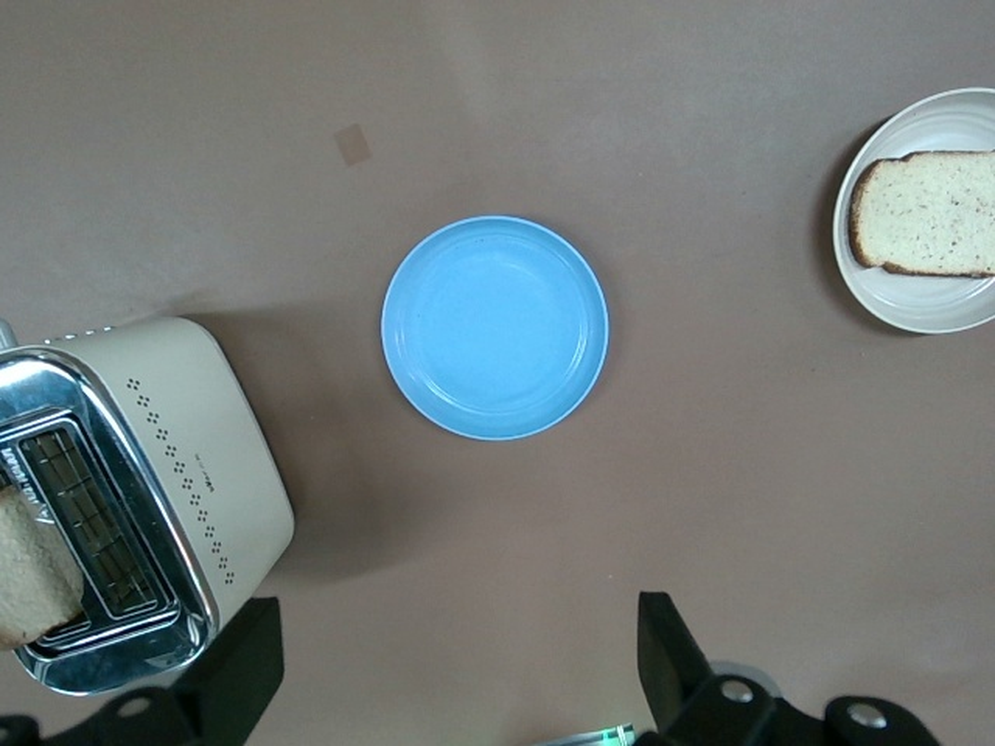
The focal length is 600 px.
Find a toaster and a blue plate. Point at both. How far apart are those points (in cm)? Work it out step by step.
Toaster: at (132, 446), depth ≈ 39.4 cm
Blue plate: at (495, 311), depth ≈ 53.9 cm
Offset across the image ≈ 25.9 cm
Depth offset = 53.9 - 39.4 = 14.5 cm
Distance = sqrt(offset across the image^2 + depth offset^2) = sqrt(25.9^2 + 14.5^2) = 29.7 cm
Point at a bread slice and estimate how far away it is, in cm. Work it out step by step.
Pixel: (924, 205)
Edge pixels: (921, 153), (921, 274)
Apparent size = 274 - 153 = 121 px
Real size ≈ 10.1 cm
Depth = focal length * real size / apparent size = 600 * 10.1 / 121 = 50.1 cm
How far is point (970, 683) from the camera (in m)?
0.629
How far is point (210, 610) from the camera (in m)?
0.424
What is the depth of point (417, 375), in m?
0.548
